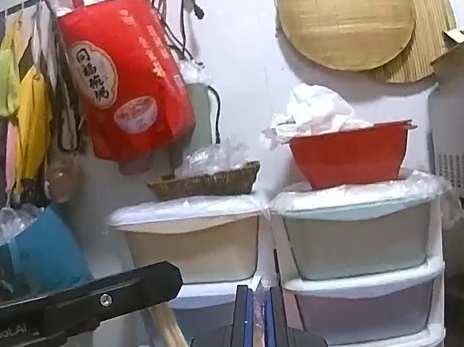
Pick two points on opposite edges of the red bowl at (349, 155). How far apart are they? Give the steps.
Physical span ≈ 24.1 cm
Edge pixels: (295, 165), (406, 148)
Span in the image = sqrt((406 - 295)^2 + (165 - 148)^2) = 112 px
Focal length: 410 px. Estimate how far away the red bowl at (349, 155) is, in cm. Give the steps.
Depth = focal length * physical span / span in the image = 410 * 24.1 / 112 = 88.2 cm
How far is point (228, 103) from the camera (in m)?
1.123
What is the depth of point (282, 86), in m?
1.103
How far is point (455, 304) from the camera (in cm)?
97.6
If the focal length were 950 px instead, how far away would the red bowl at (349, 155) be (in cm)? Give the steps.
Depth = focal length * physical span / span in the image = 950 * 24.1 / 112 = 204.4 cm
